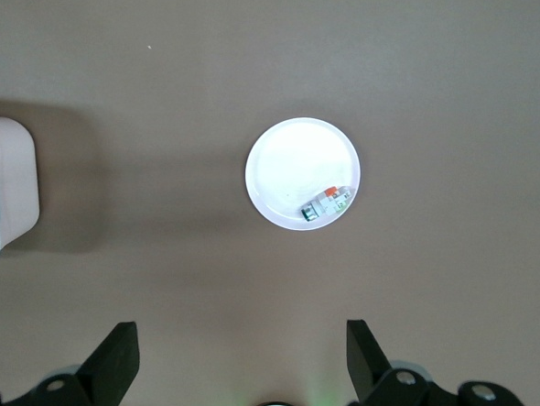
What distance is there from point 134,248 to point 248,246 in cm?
20.4

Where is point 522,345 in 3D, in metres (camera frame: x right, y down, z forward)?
(0.474, 0.268, 0.669)

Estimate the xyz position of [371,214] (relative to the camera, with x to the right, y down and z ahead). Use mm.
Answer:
(172, 20, 606)

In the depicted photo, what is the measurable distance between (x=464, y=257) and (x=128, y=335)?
62.9 centimetres

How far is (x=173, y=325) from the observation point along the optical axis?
2.183 ft

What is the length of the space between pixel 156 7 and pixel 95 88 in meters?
0.159

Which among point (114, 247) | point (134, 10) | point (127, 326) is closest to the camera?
point (127, 326)

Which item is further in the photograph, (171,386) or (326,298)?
(171,386)

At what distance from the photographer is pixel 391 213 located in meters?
0.605

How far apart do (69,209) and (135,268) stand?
0.154m

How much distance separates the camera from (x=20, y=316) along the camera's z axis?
0.665 meters

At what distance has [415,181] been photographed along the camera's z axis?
23.23 inches

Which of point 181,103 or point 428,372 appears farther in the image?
point 428,372

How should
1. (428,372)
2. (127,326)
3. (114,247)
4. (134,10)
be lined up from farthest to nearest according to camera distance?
(428,372) → (114,247) → (134,10) → (127,326)

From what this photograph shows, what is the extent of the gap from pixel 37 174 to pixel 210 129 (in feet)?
1.006

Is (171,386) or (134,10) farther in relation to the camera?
(171,386)

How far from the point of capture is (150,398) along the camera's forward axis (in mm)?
709

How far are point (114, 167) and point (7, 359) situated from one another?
46.1 cm

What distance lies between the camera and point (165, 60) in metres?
0.545

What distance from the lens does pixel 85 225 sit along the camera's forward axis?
0.616 m

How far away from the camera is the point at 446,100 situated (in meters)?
0.557

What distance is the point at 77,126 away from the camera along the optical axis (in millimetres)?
573

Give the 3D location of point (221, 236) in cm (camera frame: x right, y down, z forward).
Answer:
(-8.4, 5.9, 61.9)
